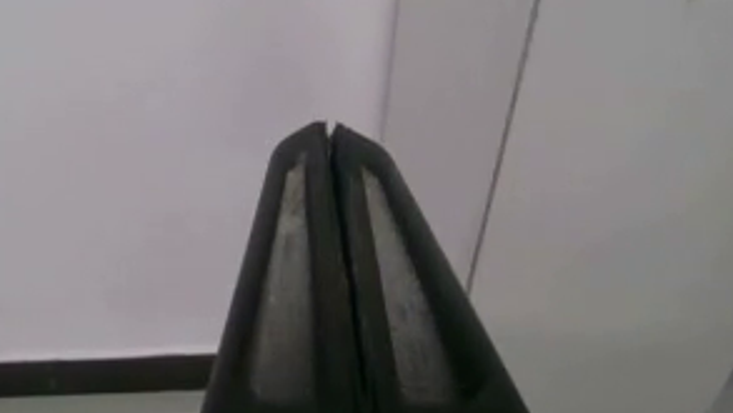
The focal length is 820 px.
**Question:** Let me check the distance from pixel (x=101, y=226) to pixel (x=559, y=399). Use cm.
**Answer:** 40.7 centimeters

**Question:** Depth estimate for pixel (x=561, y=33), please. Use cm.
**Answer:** 37.1 centimeters

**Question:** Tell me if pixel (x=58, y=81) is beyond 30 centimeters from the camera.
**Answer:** yes

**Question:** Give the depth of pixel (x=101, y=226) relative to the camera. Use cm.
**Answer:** 70.8 centimeters

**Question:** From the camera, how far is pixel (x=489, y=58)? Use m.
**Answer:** 0.413 meters

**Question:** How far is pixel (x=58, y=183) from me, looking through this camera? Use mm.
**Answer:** 669 millimeters

